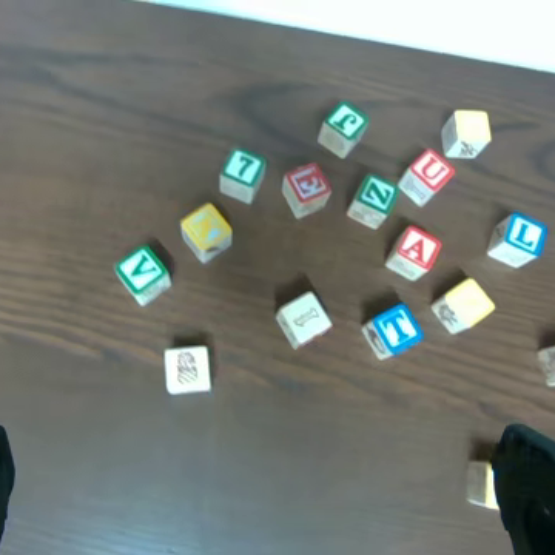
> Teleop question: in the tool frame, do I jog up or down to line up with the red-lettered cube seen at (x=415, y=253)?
Down.
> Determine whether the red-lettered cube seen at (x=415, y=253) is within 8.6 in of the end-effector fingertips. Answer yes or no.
No.
